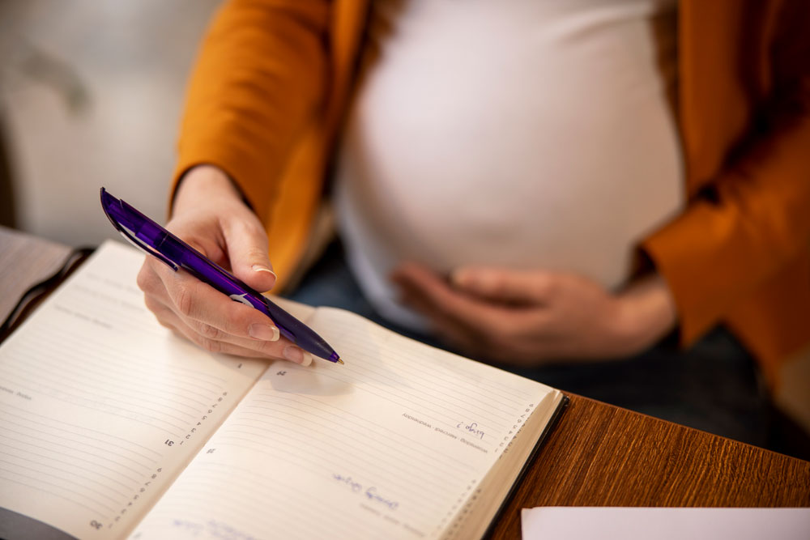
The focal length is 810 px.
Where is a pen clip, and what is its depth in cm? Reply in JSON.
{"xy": [129, 215], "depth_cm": 35.5}
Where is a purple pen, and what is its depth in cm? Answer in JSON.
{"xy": [208, 272], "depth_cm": 37.2}
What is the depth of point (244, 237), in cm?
39.9
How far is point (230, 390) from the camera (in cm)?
37.6
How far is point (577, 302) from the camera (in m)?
0.537
